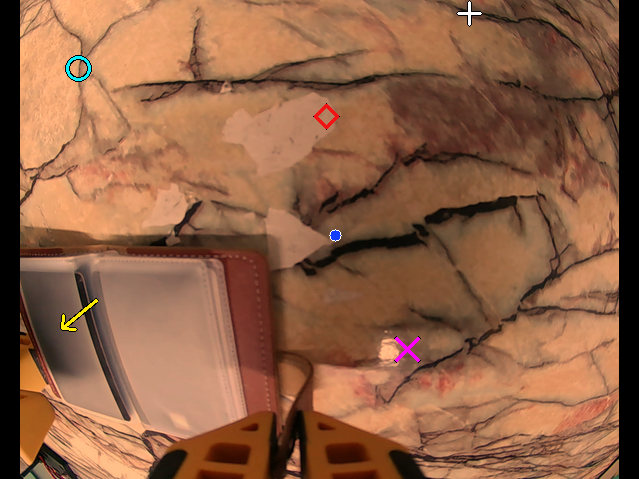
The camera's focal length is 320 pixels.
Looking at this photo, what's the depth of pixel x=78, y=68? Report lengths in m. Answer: Approximately 0.102 metres.
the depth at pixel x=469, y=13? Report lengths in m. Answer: Approximately 0.072 metres.
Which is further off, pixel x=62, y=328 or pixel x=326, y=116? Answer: Pixel x=62, y=328.
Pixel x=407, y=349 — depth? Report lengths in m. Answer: Approximately 0.105 metres.
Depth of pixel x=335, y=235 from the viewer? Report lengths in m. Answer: Approximately 0.100 metres.
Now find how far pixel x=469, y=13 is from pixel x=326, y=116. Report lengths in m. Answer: Approximately 0.070 metres.
